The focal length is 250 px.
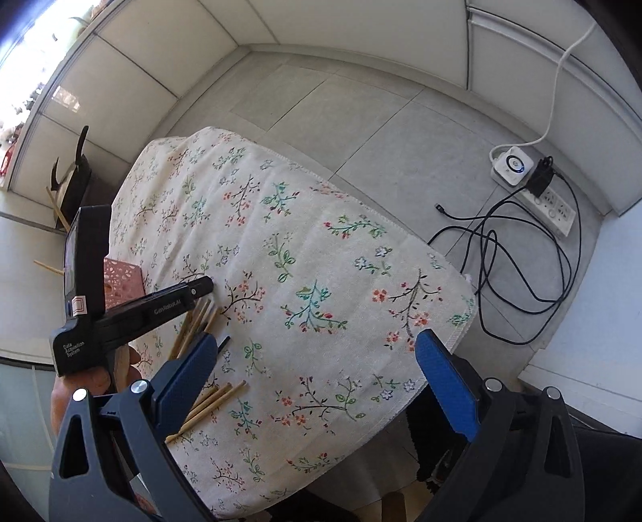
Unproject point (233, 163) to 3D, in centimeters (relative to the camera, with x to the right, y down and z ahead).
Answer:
(-10.4, -12.7, 27.7)

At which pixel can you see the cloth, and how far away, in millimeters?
[322,261], 203 millimeters

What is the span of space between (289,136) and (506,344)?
70.5 centimetres

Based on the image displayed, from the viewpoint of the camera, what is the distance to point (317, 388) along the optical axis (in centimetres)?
18.1

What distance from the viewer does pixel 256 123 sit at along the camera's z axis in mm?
688

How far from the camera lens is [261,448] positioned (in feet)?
0.60

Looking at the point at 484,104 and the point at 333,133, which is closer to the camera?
the point at 484,104

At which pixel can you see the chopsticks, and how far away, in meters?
(196,325), 0.235 meters

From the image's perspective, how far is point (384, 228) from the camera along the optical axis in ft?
0.66

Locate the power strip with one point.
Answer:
[557, 212]

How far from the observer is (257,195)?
0.809ft

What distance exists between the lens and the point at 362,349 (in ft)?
0.57

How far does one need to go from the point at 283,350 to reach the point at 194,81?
4.236 feet

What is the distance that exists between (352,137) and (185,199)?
16.23 inches

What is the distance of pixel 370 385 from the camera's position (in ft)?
0.55

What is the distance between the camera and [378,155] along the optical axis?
1.631 feet

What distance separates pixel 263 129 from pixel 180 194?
0.48 meters

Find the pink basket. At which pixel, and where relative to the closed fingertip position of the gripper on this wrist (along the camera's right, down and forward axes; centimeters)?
[122,282], offset (-27.8, -1.3, 14.3)

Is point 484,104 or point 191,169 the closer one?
point 191,169

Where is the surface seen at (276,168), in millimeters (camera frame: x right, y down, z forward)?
(-44, -106, 251)

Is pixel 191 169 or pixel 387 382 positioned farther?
pixel 191 169
